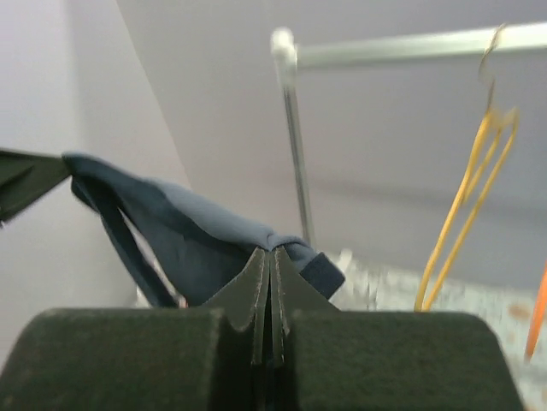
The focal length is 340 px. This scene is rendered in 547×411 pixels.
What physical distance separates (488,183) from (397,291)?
304mm

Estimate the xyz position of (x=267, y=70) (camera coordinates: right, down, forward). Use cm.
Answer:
(-1.2, -29.2, 70.7)

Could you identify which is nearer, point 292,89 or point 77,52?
point 292,89

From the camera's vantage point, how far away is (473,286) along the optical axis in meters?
0.736

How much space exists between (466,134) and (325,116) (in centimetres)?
26.7

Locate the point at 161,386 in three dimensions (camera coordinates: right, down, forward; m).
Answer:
(-0.010, 0.016, 0.030)

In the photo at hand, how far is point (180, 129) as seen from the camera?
3.082ft

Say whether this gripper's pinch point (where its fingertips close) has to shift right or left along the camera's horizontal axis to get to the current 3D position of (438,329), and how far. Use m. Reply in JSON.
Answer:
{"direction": "right", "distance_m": 0.018}

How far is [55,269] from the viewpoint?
0.739 metres

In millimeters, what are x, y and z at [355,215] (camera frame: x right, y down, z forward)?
(197, 15, 817)

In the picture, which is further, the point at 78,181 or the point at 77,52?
the point at 77,52

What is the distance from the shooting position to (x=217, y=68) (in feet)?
2.508

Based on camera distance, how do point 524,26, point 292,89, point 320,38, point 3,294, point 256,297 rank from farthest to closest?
point 3,294, point 320,38, point 292,89, point 524,26, point 256,297

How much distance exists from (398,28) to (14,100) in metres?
0.706

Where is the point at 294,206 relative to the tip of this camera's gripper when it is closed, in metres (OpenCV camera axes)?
(0.056, -0.026, 0.752)

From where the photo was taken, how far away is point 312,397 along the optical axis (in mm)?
30

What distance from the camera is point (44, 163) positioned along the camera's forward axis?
28.9cm

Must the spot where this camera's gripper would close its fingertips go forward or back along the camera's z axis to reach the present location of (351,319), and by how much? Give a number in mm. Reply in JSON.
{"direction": "back", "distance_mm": 115}

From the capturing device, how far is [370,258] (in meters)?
0.870

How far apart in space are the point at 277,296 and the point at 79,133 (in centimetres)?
80.9

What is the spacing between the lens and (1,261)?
64.7 cm

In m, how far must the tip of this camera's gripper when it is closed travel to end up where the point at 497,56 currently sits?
0.329

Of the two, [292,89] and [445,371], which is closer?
[445,371]

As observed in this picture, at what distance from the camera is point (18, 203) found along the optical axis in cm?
26.8

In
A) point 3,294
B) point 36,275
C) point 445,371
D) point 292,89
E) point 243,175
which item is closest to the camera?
point 445,371

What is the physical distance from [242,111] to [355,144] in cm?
28.2

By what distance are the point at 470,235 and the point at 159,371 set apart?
0.793 metres
